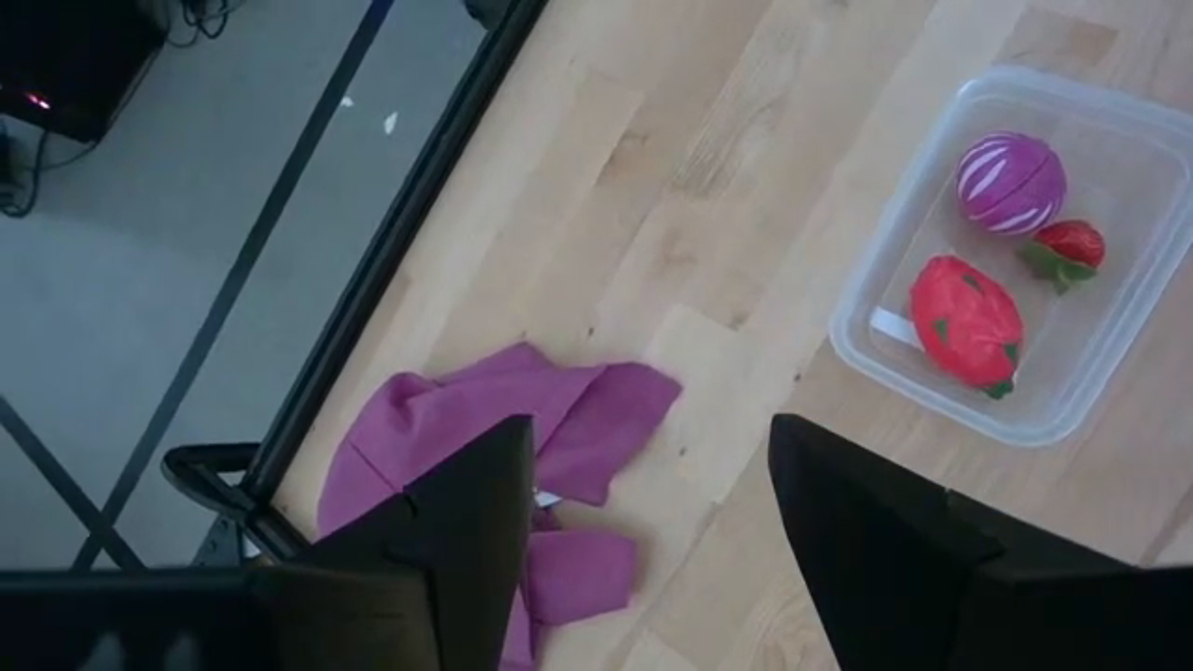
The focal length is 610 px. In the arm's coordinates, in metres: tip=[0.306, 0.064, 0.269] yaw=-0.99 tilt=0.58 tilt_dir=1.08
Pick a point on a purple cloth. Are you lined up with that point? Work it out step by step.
Purple cloth: at (599, 407)
Going straight down, the gripper lands at: (753, 437)
Offset right in the image ≈ -0.095 m
Offset up in the image ≈ 0.019 m
Image right, in the arm's axes = (cos(yaw), sin(yaw)) = (cos(-0.99), sin(-0.99)) = (0.549, -0.836)
Image up, in the arm's axes = (-sin(yaw), cos(yaw)) = (0.836, 0.549)
Move = offset right * image right + offset up * image up = -0.095 * (0.549, -0.836) + 0.019 * (0.836, 0.549) = (-0.036, 0.090) m
New position = tip + move = (0.306, 0.064) + (-0.036, 0.090) = (0.270, 0.154) m
Length of the move = sqrt((-0.036)^2 + 0.090^2) = 0.097 m
Lined up (within 0.02 m)? 0.097 >= 0.02, so no
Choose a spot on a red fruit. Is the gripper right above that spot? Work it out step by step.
Red fruit: at (966, 319)
Going straight down, the gripper lands at: (753, 437)
Offset right in the image ≈ 0.110 m
Offset up in the image ≈ 0.058 m
Image right, in the arm's axes = (cos(yaw), sin(yaw)) = (cos(-0.99), sin(-0.99)) = (0.549, -0.836)
Image up, in the arm's axes = (-sin(yaw), cos(yaw)) = (0.836, 0.549)
Move = offset right * image right + offset up * image up = 0.110 * (0.549, -0.836) + 0.058 * (0.836, 0.549) = (0.109, -0.060) m
New position = tip + move = (0.306, 0.064) + (0.109, -0.060) = (0.415, 0.004) m
Length of the move = sqrt(0.109^2 + (-0.060)^2) = 0.124 m
Lined up (within 0.02 m)? 0.124 >= 0.02, so no
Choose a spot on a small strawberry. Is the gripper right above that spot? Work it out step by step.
Small strawberry: at (1063, 252)
Going straight down, the gripper lands at: (753, 437)
Offset right in the image ≈ 0.162 m
Offset up in the image ≈ 0.094 m
Image right, in the arm's axes = (cos(yaw), sin(yaw)) = (cos(-0.99), sin(-0.99)) = (0.549, -0.836)
Image up, in the arm's axes = (-sin(yaw), cos(yaw)) = (0.836, 0.549)
Move = offset right * image right + offset up * image up = 0.162 * (0.549, -0.836) + 0.094 * (0.836, 0.549) = (0.168, -0.084) m
New position = tip + move = (0.306, 0.064) + (0.168, -0.084) = (0.474, -0.020) m
Length of the move = sqrt(0.168^2 + (-0.084)^2) = 0.188 m
Lined up (within 0.02 m)? 0.188 >= 0.02, so no
